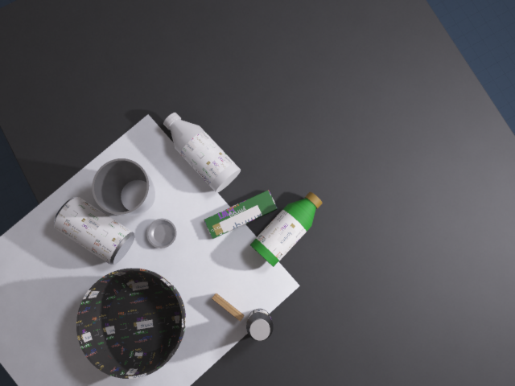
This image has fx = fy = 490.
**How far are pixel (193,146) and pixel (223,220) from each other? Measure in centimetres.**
13.9cm

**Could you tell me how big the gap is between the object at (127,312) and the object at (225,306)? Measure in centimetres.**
4.7cm

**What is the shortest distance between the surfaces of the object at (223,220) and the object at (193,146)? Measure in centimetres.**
3.3cm

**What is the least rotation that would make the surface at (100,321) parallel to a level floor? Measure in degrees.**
67°

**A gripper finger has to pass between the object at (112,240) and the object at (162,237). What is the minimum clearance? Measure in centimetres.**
2.1cm

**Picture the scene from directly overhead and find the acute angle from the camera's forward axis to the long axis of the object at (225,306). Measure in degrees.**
53°

